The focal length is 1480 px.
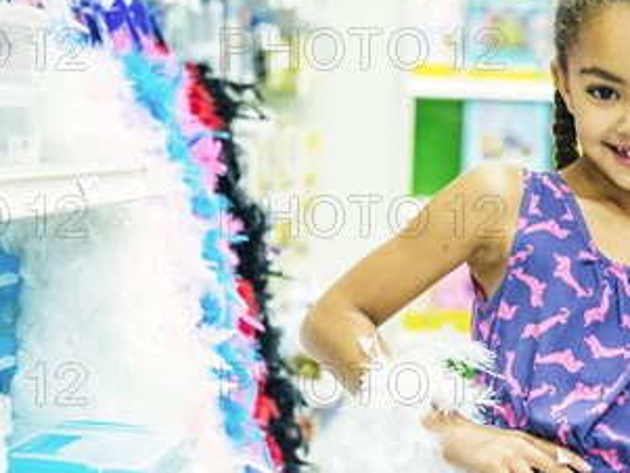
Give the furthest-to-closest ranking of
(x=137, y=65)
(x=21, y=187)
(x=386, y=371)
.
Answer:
(x=137, y=65)
(x=386, y=371)
(x=21, y=187)

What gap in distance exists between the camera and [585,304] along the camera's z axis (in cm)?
176

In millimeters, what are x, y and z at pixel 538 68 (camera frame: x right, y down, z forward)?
(789, -595, 5207)

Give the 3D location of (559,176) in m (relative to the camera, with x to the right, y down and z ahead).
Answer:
(0.31, -0.08, 1.85)

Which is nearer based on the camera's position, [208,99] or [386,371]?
[386,371]

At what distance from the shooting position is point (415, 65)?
199 inches

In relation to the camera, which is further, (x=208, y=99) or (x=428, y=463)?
(x=208, y=99)

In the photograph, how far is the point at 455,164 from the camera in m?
5.60

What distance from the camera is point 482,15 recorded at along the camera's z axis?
17.1 ft

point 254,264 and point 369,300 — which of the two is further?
point 254,264

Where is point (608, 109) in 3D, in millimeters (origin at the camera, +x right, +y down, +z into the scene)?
(347, -150, 1743)

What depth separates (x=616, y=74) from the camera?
172 cm

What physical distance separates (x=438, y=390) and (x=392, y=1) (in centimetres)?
326

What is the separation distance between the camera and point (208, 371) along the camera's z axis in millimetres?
2150

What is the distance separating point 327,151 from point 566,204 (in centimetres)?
306

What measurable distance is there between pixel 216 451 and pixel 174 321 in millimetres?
220

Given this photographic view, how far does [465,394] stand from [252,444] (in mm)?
631

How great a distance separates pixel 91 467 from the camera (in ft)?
5.60

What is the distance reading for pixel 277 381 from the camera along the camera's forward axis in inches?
103

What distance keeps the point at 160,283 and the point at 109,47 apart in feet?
1.26

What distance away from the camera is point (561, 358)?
174 cm

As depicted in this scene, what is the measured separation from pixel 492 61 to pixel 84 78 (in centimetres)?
334

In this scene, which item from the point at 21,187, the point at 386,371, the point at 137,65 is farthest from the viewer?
the point at 137,65
